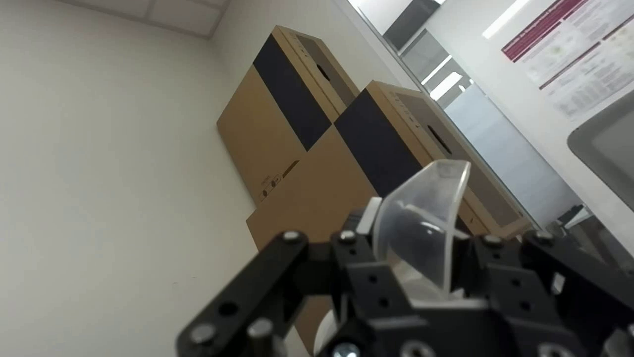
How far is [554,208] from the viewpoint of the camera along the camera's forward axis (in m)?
3.032

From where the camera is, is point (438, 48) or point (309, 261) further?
point (438, 48)

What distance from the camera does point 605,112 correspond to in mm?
922

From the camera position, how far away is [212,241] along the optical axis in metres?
1.363

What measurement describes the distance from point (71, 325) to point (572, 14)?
3.723 meters

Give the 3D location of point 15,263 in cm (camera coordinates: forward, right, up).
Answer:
(95.5, -79.1, -22.1)

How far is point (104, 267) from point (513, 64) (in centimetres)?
343.2

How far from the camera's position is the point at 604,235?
2.827 meters

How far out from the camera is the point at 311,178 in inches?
49.34

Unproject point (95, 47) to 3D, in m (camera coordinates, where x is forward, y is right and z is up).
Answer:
(1.734, -1.051, 0.623)

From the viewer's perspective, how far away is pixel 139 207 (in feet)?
4.213

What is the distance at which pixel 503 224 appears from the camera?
0.933m

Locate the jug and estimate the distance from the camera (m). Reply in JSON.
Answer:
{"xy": [421, 228], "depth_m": 0.145}

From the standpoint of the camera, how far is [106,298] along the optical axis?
40.46 inches

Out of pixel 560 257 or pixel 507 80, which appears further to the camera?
pixel 507 80

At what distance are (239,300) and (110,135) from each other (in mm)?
1557

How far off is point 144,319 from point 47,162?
2.011 feet

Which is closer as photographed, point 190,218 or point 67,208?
point 67,208
